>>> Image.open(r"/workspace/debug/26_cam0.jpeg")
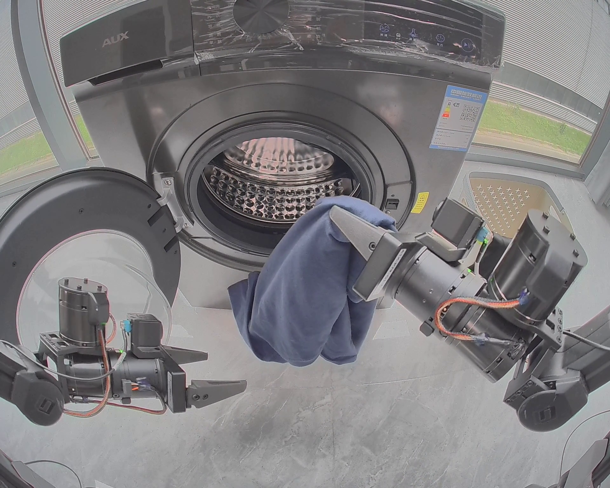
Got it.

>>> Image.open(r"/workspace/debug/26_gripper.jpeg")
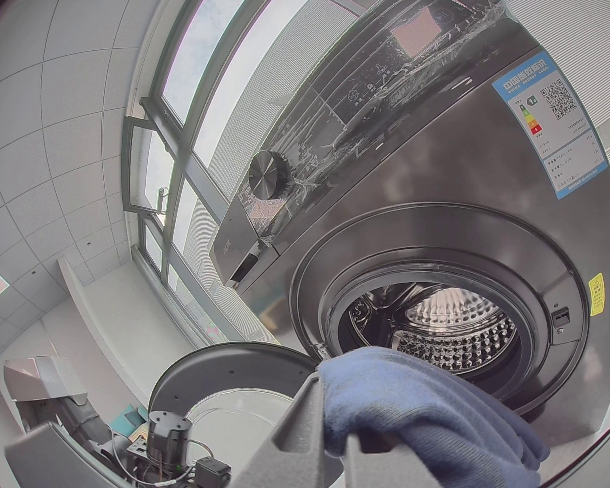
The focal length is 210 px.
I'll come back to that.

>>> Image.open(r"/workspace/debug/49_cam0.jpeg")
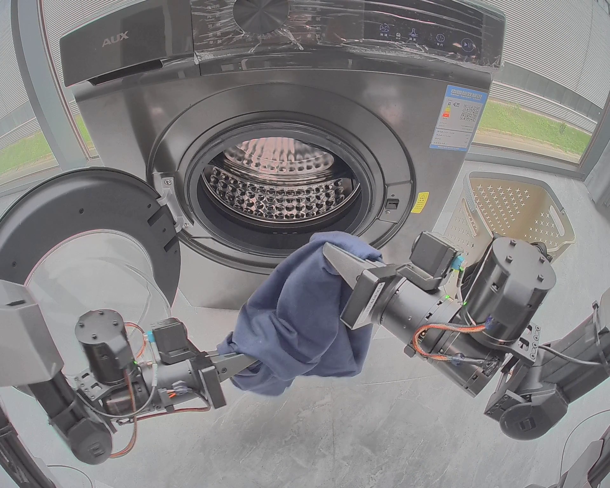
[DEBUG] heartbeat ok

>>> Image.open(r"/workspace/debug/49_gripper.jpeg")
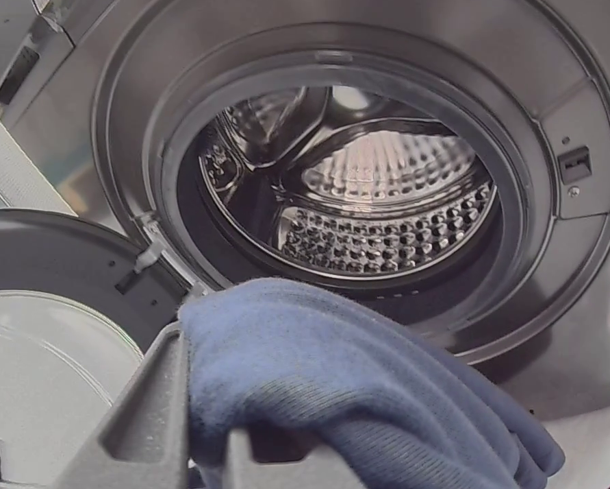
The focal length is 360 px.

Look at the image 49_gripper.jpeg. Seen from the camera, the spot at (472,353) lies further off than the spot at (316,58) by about 190 millimetres.
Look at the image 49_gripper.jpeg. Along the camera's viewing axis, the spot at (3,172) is 1703 millimetres out.
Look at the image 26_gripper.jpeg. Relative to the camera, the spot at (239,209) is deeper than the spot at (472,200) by 174 millimetres.
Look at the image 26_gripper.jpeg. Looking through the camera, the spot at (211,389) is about 305 millimetres away.
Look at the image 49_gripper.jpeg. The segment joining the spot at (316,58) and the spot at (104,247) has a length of 277 millimetres.
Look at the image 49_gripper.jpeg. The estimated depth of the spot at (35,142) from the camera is 308 millimetres.
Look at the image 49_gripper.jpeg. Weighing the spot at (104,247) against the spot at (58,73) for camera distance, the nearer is the spot at (58,73).
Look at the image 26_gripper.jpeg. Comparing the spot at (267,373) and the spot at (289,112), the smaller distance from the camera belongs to the spot at (289,112).
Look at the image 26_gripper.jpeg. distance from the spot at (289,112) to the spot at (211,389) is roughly 444 millimetres
